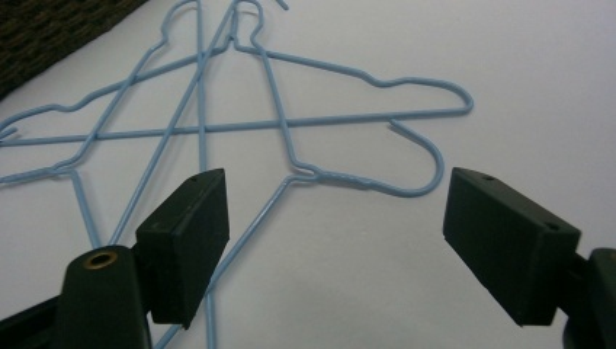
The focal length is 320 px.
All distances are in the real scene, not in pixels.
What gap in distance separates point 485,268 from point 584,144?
0.634 feet

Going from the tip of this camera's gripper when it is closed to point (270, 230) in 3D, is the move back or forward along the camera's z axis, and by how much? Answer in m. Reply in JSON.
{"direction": "forward", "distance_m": 0.090}

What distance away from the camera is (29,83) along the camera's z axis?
0.302 meters

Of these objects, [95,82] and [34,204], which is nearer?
[34,204]

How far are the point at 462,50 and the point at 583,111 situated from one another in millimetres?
100

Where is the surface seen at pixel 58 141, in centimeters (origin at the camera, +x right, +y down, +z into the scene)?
(-20.5, -2.7, 25.9)

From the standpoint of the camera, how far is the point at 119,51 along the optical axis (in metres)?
0.316

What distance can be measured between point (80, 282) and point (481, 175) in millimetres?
100

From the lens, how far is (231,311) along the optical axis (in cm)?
17.7

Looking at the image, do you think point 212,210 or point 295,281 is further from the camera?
point 295,281

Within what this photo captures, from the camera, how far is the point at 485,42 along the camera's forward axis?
0.274m

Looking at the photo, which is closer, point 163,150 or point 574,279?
point 574,279

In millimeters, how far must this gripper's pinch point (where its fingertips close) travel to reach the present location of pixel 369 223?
93

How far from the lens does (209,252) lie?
8.3 cm

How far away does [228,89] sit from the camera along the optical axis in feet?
0.898

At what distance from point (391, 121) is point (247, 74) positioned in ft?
0.438

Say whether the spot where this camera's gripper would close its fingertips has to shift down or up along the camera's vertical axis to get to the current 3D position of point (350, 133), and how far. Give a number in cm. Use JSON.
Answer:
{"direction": "up", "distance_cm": 3.7}

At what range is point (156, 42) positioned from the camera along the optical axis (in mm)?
319

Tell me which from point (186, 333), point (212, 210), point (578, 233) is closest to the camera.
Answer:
point (578, 233)

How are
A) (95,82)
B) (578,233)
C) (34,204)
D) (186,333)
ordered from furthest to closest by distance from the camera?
(95,82)
(34,204)
(186,333)
(578,233)

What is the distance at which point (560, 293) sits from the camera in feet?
0.224

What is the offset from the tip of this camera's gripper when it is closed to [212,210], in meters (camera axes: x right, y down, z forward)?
(-0.035, 0.003, -0.027)

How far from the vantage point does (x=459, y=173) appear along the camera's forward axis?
3.66 inches

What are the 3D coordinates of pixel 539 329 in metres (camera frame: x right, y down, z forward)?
(0.115, 0.077, 0.155)

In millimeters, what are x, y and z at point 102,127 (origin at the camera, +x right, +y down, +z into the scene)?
(-173, -39, 265)

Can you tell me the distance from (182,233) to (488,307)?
165mm

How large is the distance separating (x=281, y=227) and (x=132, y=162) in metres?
0.131
